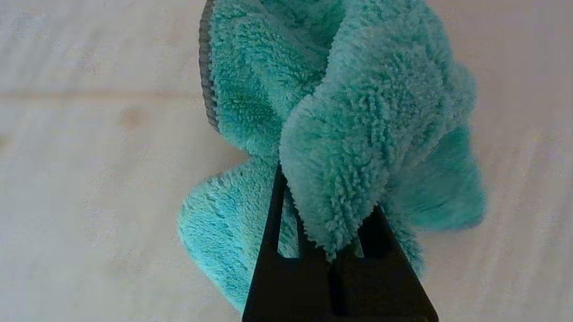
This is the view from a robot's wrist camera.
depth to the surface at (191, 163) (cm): 14.6
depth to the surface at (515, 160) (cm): 13.5
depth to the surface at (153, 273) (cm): 14.1
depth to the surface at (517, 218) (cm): 13.3
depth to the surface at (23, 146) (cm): 15.3
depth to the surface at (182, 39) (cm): 15.4
